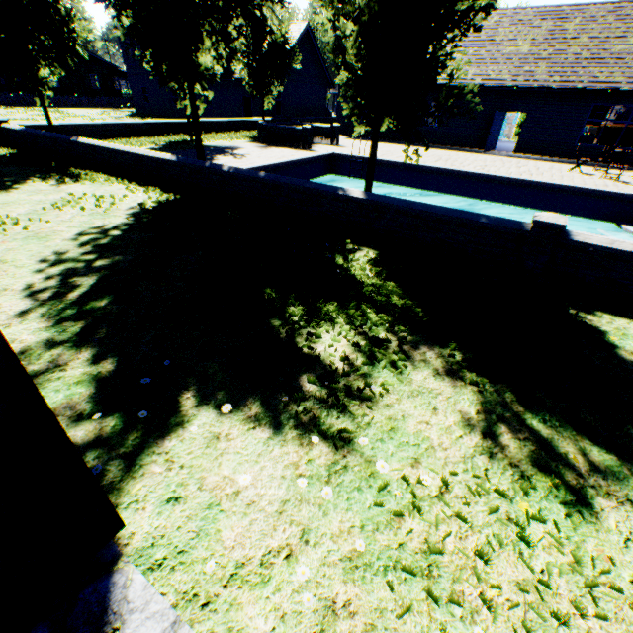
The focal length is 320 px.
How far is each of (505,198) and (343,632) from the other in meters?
15.6

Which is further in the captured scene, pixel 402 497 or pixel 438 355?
pixel 438 355

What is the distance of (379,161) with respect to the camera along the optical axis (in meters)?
15.5

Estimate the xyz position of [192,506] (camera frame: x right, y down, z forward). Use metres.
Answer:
(-0.84, 1.29, 2.15)

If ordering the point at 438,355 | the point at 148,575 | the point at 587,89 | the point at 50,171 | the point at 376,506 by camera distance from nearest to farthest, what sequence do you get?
1. the point at 148,575
2. the point at 376,506
3. the point at 438,355
4. the point at 50,171
5. the point at 587,89

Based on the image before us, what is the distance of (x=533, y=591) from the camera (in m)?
1.86

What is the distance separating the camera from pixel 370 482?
235 centimetres

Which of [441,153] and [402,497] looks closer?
[402,497]

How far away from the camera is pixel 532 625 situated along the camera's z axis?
1.68 meters

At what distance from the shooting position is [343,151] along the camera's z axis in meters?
17.3

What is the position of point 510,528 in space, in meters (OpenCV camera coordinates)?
(1.31, 1.43, 2.13)

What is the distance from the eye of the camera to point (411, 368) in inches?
133

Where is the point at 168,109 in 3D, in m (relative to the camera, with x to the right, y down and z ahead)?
(-16.02, -22.44, 34.28)

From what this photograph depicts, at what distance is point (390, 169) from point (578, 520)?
15.8 metres

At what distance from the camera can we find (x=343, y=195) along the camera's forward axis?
6.35 m

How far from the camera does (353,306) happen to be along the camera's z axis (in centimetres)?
431

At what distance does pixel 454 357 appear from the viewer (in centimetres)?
354

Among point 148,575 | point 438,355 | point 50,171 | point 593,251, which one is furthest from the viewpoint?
point 50,171

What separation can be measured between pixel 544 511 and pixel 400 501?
3.34ft

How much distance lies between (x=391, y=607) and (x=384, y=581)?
120 mm

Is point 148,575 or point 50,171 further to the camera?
point 50,171

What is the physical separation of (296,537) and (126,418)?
5.65ft

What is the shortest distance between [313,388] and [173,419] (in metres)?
1.26
